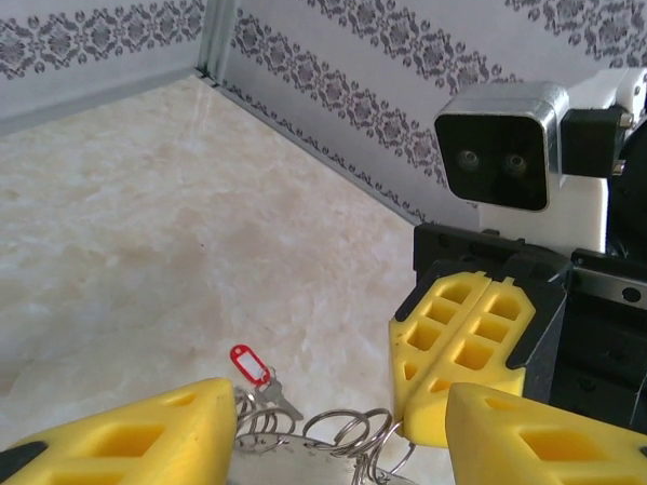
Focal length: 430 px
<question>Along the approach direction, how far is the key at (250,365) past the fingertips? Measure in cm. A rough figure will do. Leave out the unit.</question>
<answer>25</answer>
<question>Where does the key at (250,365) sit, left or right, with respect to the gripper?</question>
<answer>left</answer>
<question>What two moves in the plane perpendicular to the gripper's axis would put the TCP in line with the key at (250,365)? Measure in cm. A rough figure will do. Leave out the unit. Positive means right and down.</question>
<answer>(-9, 22)</answer>
